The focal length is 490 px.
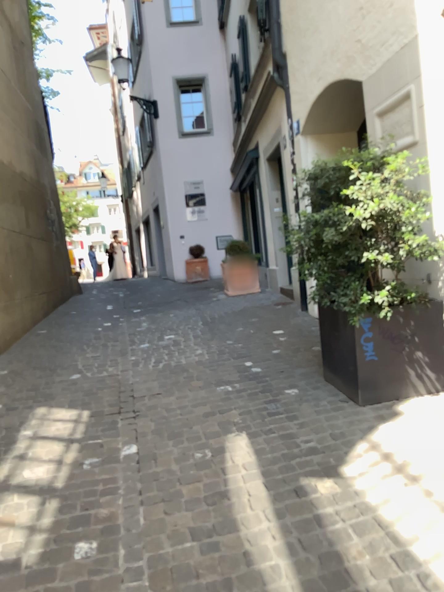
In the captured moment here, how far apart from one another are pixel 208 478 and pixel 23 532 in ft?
2.87

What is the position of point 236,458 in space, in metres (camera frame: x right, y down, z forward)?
(0.07, 0.88, 2.62)

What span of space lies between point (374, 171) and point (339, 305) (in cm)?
89

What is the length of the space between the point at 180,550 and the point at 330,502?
2.23ft

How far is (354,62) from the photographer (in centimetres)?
404

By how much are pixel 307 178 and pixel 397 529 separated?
7.51 feet

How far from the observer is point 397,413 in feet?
9.45

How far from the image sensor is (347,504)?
210cm

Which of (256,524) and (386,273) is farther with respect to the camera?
(386,273)

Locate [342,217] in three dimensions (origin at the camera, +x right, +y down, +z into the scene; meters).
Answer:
(0.72, -0.46, 2.91)

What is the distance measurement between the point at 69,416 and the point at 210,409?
99cm

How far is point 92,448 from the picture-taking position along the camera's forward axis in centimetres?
288

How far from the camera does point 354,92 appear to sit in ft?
14.6

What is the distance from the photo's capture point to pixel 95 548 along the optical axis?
2027 millimetres

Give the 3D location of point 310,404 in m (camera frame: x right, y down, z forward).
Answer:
(0.57, 0.73, 3.20)

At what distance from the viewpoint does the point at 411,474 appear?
226cm

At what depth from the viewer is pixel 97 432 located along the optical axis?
10.2 feet

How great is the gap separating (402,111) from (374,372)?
1.85 m

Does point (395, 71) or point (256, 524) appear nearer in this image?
point (256, 524)

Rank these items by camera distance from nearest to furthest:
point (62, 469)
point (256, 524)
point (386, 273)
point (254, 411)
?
1. point (256, 524)
2. point (62, 469)
3. point (386, 273)
4. point (254, 411)

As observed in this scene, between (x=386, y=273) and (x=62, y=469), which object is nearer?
(x=62, y=469)

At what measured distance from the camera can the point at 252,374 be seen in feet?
13.0

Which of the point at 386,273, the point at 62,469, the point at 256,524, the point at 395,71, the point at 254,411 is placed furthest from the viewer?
the point at 395,71
